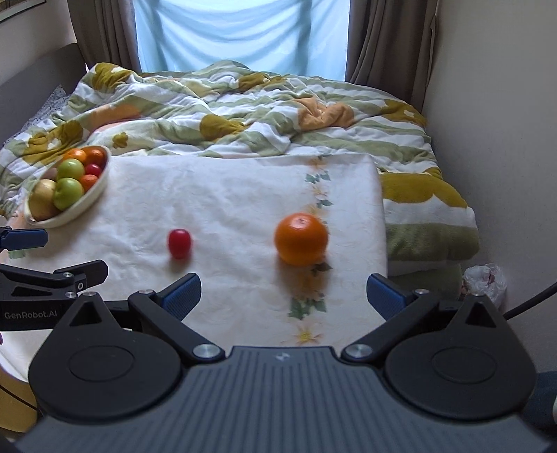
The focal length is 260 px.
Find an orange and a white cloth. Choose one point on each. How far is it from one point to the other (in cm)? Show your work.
Orange: pixel (300, 235), depth ≈ 25.1 cm
White cloth: pixel (230, 203), depth ≈ 33.0 cm
Difference across the image ≈ 9.0 cm
Depth difference = 33.0 − 25.1 = 7.9 cm
Distance = √(difference across the image² + depth difference²) = √(9.0² + 7.9²) = 12.0 cm
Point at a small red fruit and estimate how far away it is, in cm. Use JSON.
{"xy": [178, 238], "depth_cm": 26.5}
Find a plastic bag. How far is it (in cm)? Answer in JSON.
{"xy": [486, 279], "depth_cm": 50.9}
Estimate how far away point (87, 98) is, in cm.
86.2
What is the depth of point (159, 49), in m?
1.272
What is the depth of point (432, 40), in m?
0.829
